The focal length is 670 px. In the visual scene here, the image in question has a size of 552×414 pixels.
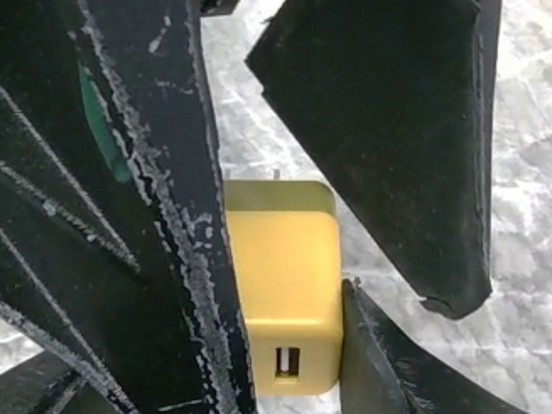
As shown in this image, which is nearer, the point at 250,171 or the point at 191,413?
the point at 191,413

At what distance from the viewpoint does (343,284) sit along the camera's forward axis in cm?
13.9

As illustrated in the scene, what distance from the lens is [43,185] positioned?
8.1cm

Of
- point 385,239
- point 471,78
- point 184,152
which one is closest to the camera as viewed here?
point 184,152

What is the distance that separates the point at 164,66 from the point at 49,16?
18 mm

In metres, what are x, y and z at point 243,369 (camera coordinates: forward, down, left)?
(0.081, 0.020, 0.004)

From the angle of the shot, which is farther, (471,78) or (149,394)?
(471,78)

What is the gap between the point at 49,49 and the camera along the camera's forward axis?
77mm

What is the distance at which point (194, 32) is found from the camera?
0.234 ft

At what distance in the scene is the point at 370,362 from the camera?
0.10 m

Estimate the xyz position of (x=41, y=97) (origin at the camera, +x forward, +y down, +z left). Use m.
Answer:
(0.081, -0.013, 0.029)

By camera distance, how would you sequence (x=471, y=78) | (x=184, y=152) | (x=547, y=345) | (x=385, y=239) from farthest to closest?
(x=547, y=345), (x=385, y=239), (x=471, y=78), (x=184, y=152)

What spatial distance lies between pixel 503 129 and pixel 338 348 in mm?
203

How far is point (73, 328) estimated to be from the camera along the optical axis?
0.09 metres

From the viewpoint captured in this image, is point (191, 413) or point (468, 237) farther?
point (468, 237)

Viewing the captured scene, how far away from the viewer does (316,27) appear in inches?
5.68

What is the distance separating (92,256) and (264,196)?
6.6 cm

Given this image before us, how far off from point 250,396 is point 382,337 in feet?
0.11

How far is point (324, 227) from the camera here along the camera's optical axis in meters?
0.14

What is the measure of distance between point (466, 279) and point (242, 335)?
0.07 meters

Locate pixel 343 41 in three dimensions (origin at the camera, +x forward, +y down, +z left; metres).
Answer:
(0.141, -0.035, -0.014)

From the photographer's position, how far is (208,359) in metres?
0.08

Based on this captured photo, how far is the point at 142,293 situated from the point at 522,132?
0.26 meters
